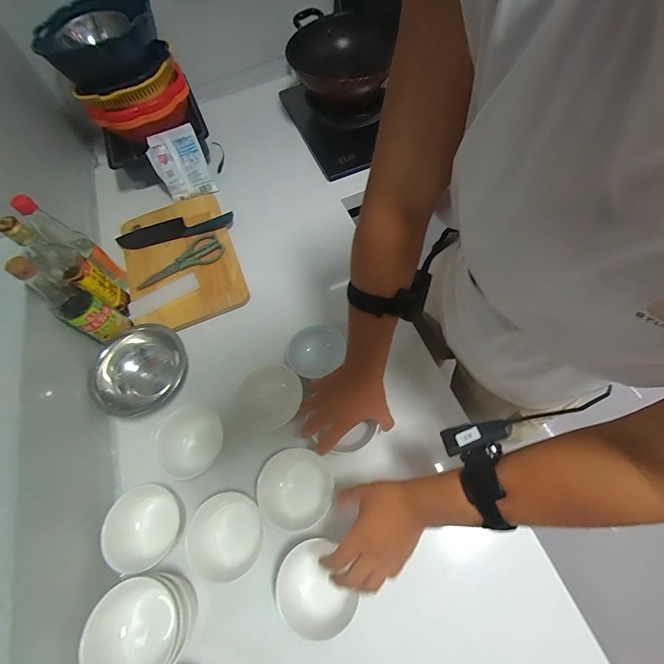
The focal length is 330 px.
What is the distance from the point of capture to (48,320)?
0.56 metres

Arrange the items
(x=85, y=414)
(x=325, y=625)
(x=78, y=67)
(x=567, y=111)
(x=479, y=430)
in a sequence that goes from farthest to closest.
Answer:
(x=78, y=67) → (x=85, y=414) → (x=325, y=625) → (x=479, y=430) → (x=567, y=111)

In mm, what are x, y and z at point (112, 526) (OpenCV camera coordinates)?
(-321, 284, 486)

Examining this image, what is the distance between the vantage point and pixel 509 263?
0.917ft

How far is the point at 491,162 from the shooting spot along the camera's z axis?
0.23 m

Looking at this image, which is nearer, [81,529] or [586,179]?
[586,179]

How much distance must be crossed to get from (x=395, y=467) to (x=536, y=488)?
11.10 inches

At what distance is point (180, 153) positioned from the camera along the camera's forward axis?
83.0cm

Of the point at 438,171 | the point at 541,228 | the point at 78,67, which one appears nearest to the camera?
the point at 541,228

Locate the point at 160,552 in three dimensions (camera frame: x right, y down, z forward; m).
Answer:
(-0.263, 0.339, 0.510)

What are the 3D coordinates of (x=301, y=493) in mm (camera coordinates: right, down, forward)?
(-47, 251, 518)

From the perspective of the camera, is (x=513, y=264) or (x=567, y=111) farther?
(x=513, y=264)

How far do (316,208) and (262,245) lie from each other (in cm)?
16.8

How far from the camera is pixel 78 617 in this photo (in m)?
0.46

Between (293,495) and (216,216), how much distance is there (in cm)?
64.9

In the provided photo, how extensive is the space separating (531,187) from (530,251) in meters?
0.05

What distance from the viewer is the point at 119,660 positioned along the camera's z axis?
1.300 feet

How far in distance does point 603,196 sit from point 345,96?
79.4 cm

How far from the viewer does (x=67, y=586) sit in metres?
0.47

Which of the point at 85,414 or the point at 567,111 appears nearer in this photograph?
the point at 567,111

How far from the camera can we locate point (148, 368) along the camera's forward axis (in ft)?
2.15

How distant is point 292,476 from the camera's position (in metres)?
0.52

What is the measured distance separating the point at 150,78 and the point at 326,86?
1.320 feet
